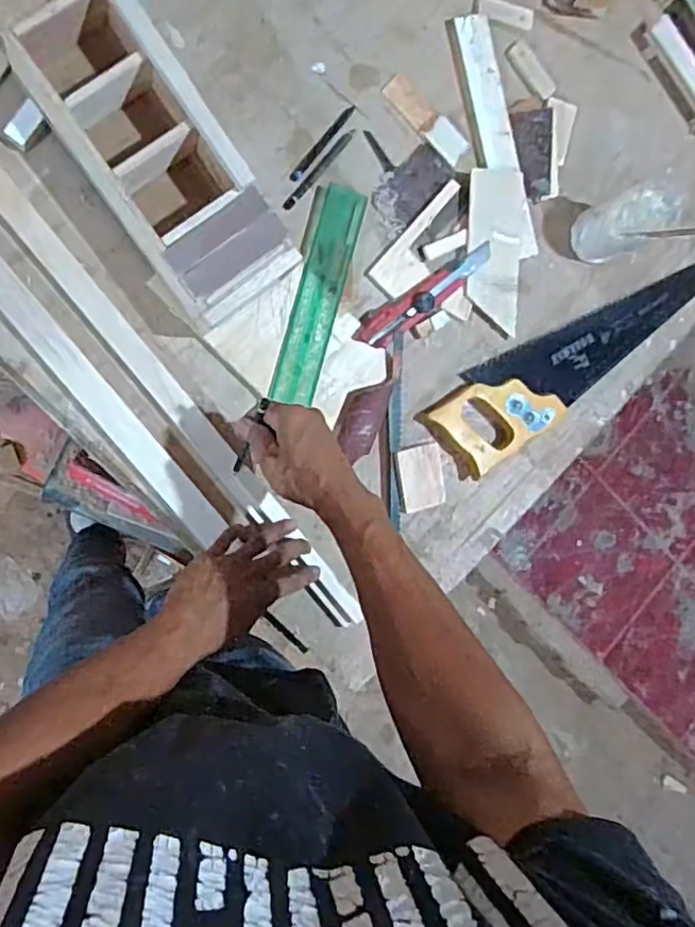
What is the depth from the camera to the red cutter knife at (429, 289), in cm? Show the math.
Opposite edges: (355, 340), (490, 253)
Actual size across the line of sight ≈ 17.2 cm
Size in the image = √((490 − 355)² + (340 − 253)²) = 161 px
Focal length ≈ 630 px
Distance = focal length × actual size / size in the image = 630 × 17.2 / 161 = 67.3 cm
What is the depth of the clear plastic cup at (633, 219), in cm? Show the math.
Opposite edges: (570, 244), (683, 198)
Actual size across the line of sight ≈ 13.5 cm
Size in the image = √((683 − 570)² + (244 − 198)²) = 122 px
Distance = focal length × actual size / size in the image = 630 × 13.5 / 122 = 69.7 cm
